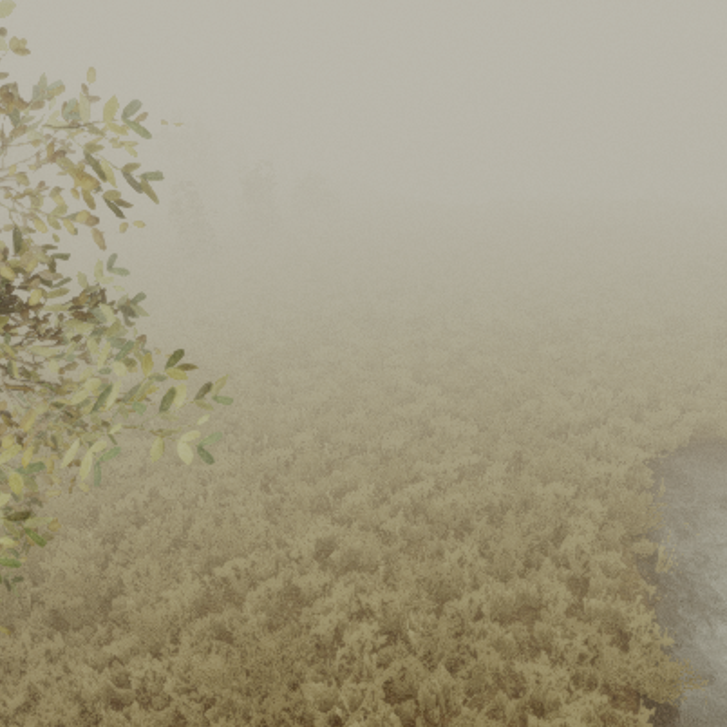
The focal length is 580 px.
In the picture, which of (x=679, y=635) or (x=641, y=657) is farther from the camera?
(x=679, y=635)

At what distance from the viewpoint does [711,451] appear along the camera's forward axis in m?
10.4

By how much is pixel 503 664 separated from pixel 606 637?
119cm

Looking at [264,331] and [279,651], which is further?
[264,331]

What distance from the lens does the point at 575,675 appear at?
616cm

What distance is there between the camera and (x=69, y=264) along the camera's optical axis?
27.7 m

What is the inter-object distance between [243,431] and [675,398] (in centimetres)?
885

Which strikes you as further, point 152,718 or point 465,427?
point 465,427

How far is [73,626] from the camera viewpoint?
298 inches

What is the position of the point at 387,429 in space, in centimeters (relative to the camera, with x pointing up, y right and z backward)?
(-132, 52, -1140)

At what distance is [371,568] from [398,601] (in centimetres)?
83

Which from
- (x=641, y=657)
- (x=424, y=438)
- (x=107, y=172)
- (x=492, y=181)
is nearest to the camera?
(x=107, y=172)

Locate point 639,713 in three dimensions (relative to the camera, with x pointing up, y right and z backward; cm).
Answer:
(-342, 270, -529)

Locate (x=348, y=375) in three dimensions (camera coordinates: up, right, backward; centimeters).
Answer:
(-29, -31, -1363)

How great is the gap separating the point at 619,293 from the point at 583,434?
1109 cm

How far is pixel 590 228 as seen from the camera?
3003cm

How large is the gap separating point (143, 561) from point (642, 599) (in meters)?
6.64

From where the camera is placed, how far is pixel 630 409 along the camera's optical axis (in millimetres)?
11347

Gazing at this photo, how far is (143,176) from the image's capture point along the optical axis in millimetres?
3423

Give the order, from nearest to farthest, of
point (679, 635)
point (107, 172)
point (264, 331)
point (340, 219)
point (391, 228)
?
point (107, 172) → point (679, 635) → point (264, 331) → point (391, 228) → point (340, 219)
